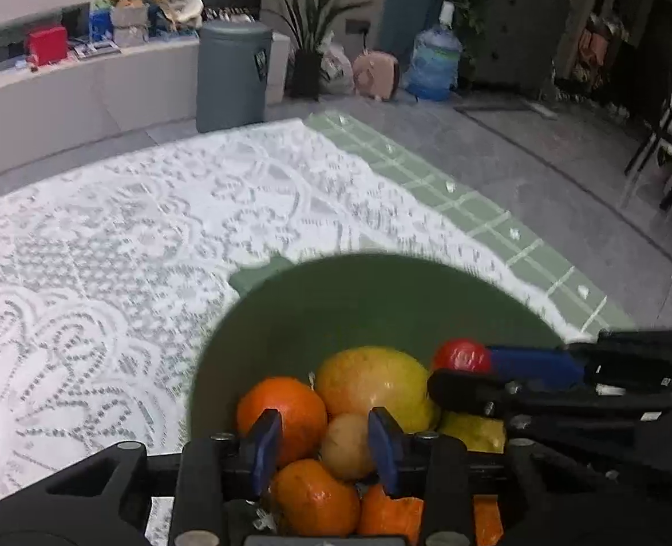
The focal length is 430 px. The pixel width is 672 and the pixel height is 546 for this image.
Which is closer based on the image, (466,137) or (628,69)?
(466,137)

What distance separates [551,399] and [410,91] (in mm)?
2377

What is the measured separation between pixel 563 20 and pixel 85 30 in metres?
3.189

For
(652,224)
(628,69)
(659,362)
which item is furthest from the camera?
(628,69)

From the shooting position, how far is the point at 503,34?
2302 mm

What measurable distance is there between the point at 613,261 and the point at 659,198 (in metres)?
1.429

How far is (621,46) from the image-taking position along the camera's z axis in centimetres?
362.0

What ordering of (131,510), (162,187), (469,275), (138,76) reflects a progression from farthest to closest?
(138,76) → (162,187) → (469,275) → (131,510)

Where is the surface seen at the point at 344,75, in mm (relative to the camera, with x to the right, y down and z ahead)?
(44, -945, 1889)

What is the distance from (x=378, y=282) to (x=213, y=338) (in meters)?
0.102

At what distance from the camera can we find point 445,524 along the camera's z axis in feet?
0.203

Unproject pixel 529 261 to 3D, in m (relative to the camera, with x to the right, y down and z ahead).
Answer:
(0.200, -0.015, 0.411)

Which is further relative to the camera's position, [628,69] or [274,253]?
[628,69]

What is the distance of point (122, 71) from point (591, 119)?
12.592ft

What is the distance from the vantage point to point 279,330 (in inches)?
8.30

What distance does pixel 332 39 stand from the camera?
1977 millimetres

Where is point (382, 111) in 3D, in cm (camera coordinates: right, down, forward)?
(21.6, -75.6, 189.4)

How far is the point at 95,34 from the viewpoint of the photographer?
3.982ft

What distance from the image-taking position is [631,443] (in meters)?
0.089

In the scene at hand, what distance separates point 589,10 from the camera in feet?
10.976

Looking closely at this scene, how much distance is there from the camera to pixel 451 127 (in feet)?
6.335

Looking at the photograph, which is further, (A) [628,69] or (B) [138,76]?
(A) [628,69]

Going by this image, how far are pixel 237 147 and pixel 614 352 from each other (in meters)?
0.436
